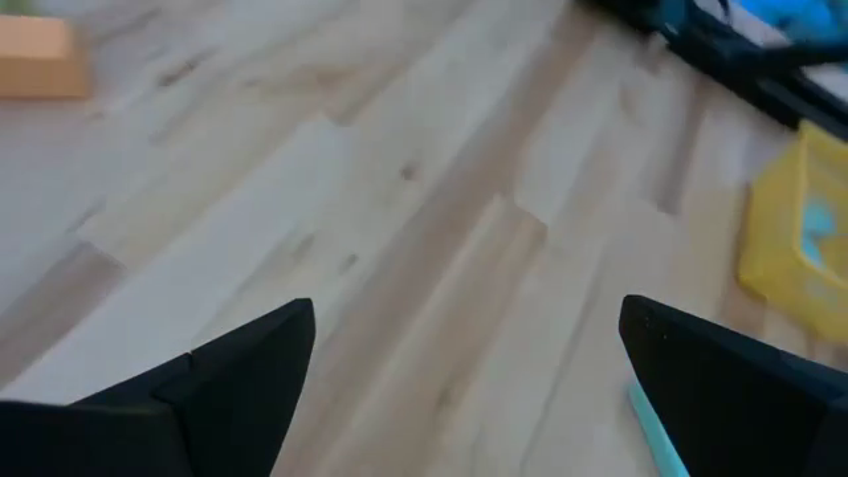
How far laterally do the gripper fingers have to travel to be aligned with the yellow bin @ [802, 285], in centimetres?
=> right 24.8 cm
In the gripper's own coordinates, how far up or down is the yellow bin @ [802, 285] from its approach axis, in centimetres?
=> down 7.2 cm
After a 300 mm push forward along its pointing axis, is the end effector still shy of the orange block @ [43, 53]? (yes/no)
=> no
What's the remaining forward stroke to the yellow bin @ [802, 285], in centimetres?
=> 17.0 cm
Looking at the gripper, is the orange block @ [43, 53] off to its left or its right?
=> left
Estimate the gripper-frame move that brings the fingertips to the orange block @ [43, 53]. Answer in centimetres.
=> left 21.1 cm; up 7.2 cm; forward 14.4 cm
